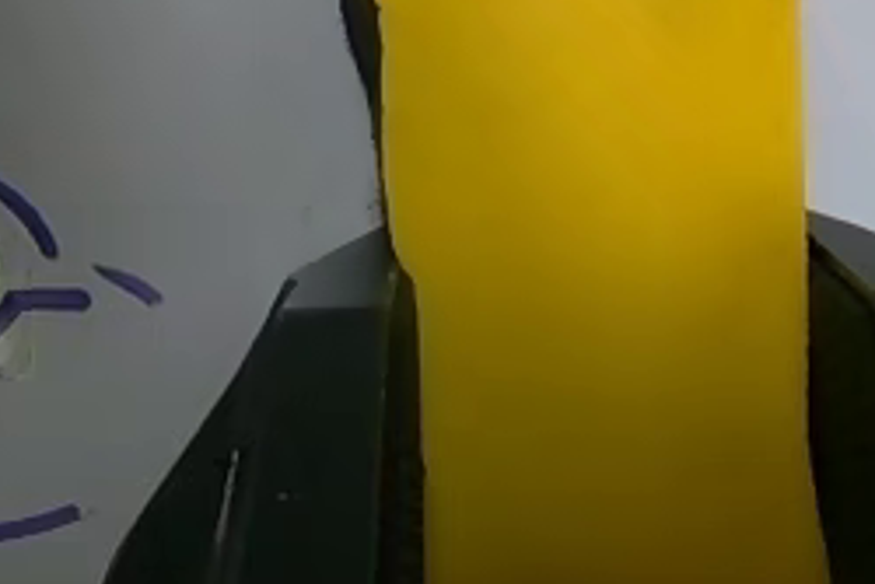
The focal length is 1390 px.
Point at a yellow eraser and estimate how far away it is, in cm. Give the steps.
Location: (596, 260)
Edge pixels: (411, 277), (806, 266)
Apparent size = √((806 − 411)² + (277 − 266)²) = 395 px
True size ≈ 2.5 cm
Distance from the camera = focal length × true size / apparent size = 1390 × 2.5 / 395 = 8.8 cm
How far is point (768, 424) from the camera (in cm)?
8.6
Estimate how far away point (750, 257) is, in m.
0.088
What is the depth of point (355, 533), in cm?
6.6
